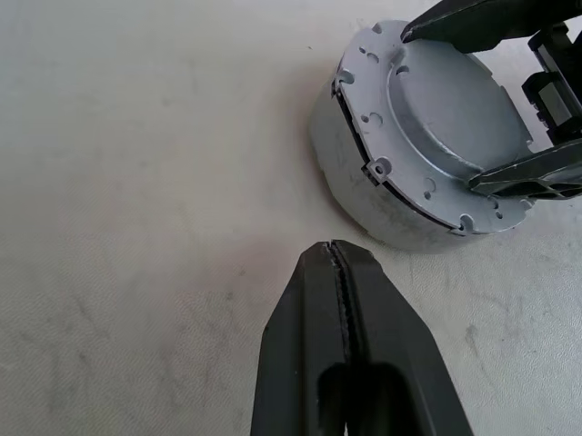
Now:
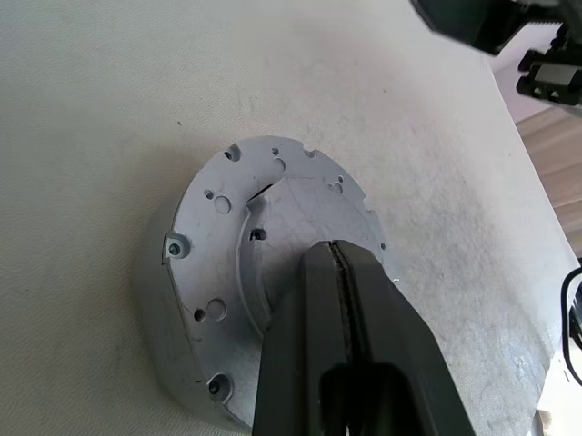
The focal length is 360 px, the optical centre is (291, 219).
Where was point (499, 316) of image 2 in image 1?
out of view
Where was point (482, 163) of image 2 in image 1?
out of view
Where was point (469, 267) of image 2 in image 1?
out of view
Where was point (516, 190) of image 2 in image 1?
out of view
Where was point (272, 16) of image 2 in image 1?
out of view
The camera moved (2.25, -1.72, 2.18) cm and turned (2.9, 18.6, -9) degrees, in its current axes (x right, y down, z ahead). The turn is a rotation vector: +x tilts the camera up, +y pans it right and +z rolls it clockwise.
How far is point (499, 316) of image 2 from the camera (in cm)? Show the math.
Match in image 1: out of view, so can't triangulate
Depth by eye ≈ 29.1 cm
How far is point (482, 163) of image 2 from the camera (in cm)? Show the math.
Match in image 1: out of view, so can't triangulate
Depth by eye ≈ 38.1 cm
